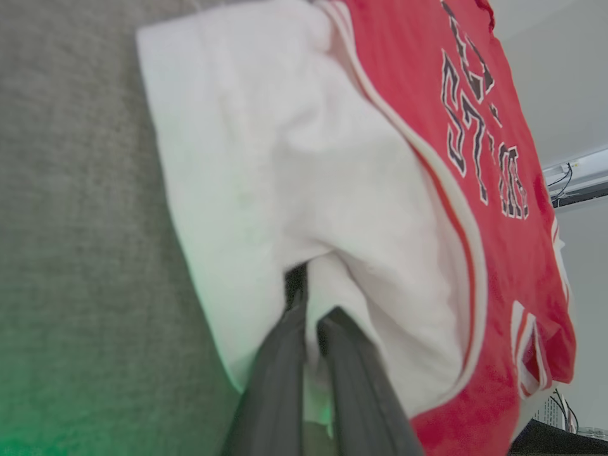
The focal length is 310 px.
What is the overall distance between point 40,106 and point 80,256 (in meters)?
0.03

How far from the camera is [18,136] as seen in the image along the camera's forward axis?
5.7 cm

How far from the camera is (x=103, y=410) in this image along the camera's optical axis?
6.4 cm

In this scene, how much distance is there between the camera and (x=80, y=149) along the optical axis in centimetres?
6.5

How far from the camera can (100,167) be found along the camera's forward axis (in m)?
0.07

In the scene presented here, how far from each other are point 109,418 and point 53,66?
0.237 ft

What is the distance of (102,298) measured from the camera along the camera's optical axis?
66mm

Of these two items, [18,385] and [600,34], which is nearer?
[18,385]

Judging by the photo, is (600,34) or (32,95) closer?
(32,95)

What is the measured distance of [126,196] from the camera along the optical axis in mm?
71

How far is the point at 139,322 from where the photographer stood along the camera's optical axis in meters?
0.07

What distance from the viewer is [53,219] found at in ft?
0.20

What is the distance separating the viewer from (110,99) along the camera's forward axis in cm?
7.0

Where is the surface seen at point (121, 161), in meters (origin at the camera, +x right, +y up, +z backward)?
(-0.042, 0.015, -0.071)

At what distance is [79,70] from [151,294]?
0.05 meters

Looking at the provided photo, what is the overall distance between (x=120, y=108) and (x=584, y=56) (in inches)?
38.66

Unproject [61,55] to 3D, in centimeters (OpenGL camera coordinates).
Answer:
(-4.9, 3.5, -6.2)

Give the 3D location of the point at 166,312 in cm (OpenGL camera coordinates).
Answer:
(-3.2, -2.0, -7.5)

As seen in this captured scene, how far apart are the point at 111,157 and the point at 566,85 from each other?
41.67 inches
